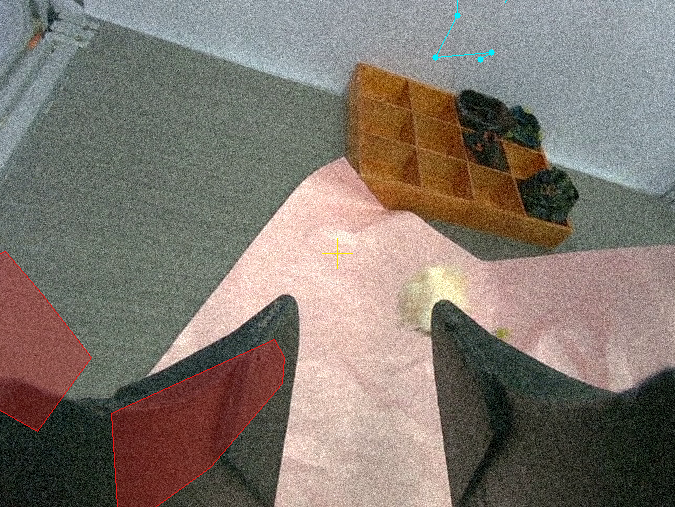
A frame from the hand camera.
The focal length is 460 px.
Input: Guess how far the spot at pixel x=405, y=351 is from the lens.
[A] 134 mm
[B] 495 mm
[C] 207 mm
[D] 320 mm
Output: [B]
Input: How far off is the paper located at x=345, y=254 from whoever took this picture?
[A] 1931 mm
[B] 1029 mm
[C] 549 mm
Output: [C]
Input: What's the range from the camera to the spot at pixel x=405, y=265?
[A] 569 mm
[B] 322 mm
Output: [A]
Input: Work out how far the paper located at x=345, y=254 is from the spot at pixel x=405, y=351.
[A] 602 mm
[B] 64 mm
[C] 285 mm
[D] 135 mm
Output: [D]
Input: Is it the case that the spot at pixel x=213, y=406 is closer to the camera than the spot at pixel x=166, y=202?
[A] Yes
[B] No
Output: [A]
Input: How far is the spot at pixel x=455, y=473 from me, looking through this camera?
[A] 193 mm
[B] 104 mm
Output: [B]
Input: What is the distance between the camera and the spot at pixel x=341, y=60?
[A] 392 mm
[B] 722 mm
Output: [B]
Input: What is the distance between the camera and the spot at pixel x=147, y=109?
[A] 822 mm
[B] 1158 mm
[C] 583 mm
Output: [C]
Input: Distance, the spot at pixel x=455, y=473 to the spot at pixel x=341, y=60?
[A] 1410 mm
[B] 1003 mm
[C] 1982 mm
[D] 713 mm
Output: [D]
